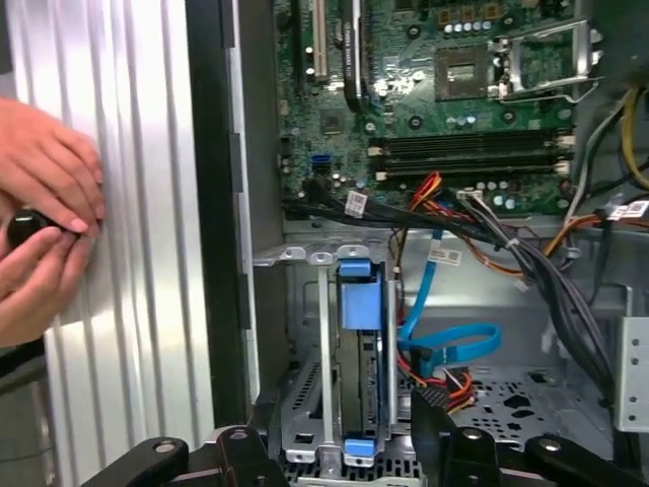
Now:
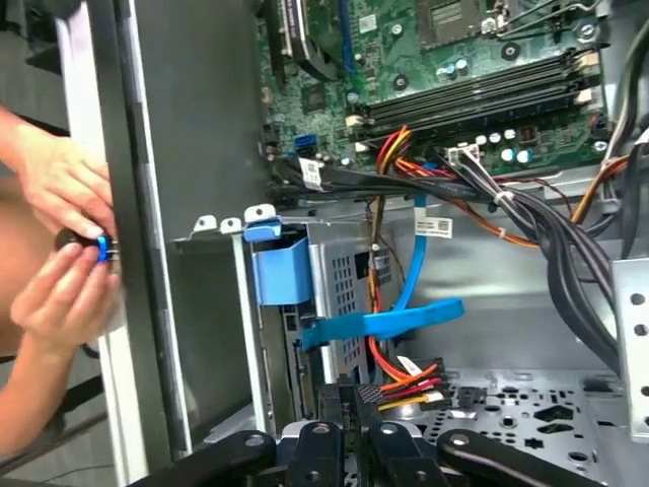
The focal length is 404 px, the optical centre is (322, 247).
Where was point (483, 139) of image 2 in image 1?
[482, 185]
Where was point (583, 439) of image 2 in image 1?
[544, 421]
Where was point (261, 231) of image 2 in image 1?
[357, 269]
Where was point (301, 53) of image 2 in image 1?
[353, 92]
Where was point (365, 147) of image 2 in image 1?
[384, 177]
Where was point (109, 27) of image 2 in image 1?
[212, 54]
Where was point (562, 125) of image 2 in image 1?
[538, 182]
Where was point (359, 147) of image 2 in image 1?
[379, 177]
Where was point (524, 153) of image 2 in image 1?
[511, 201]
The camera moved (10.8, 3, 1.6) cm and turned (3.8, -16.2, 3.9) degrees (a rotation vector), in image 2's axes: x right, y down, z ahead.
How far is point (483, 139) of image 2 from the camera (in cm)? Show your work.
Match in image 1: (482, 185)
Lens distortion: small
Corrected for the turn = (482, 185) rotated by (-3.8, 16.2, -3.9) degrees = (628, 187)
Shift in x = 628 - 483 = 145 px
Pixels from centre = 628 - 322 = 306 px
Depth = (focal length · move right - pixels from centre · move ahead) / shift = (404 · 10.8 - 306 · 1.6) / 145 = (4363.2 - 489.6) / 145 = 3873.6 / 145 = 26.7 cm
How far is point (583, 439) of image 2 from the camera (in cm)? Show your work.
Match in image 1: (544, 421)
Lens distortion: small
Corrected for the turn = (544, 421) rotated by (-3.8, 16.2, -3.9) degrees = (756, 478)
Shift in x = 756 - 583 = 173 px
Pixels from centre = 756 - 322 = 434 px
Depth = (focal length · move right - pixels from centre · move ahead) / shift = (404 · 10.8 - 434 · 1.6) / 173 = (4363.2 - 694.4) / 173 = 3668.8 / 173 = 21.2 cm
